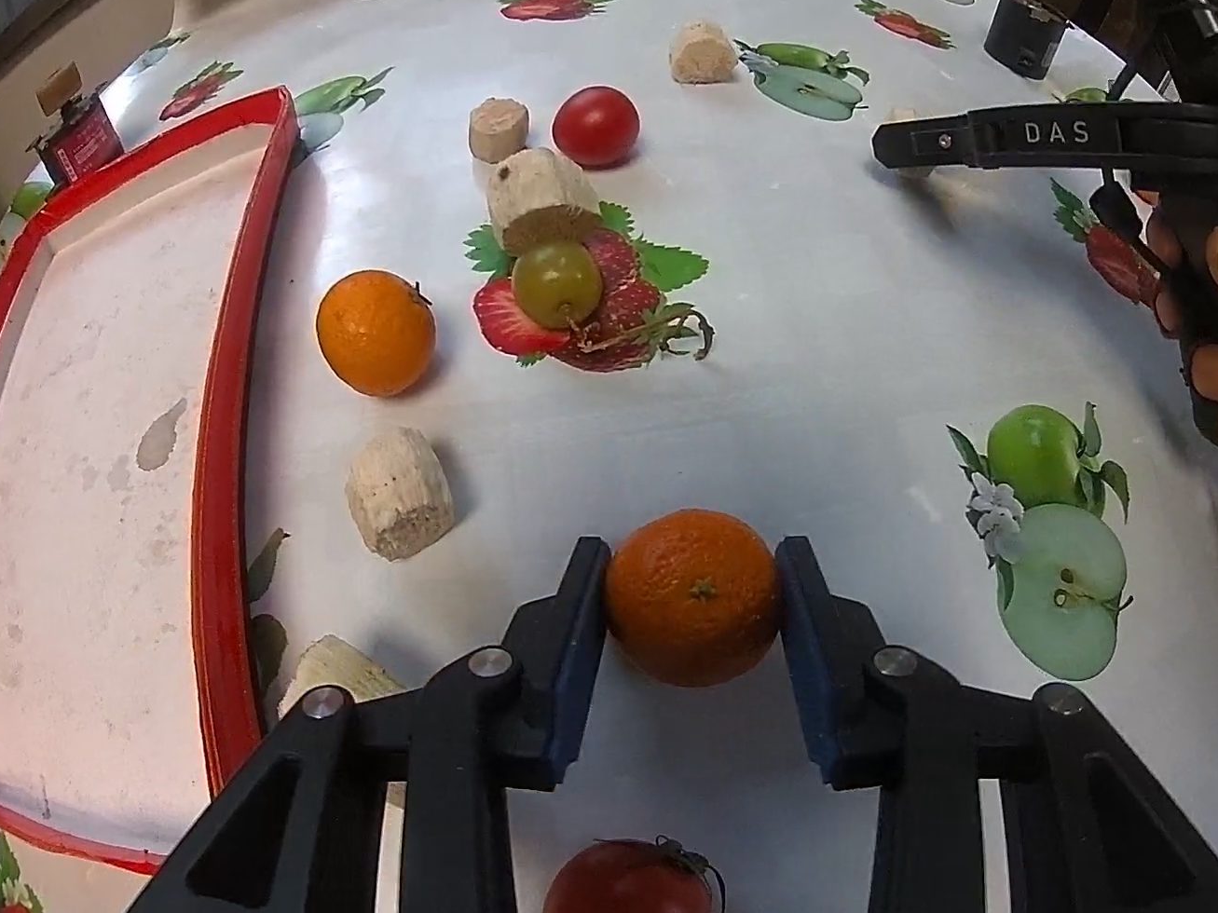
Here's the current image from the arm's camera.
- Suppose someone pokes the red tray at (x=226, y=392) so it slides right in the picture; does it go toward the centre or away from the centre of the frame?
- Toward the centre
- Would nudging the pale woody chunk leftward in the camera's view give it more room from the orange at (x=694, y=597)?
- Yes
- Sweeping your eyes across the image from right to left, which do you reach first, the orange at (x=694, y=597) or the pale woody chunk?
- The orange
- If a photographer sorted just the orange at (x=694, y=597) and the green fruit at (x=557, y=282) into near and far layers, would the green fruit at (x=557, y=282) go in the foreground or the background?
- The background
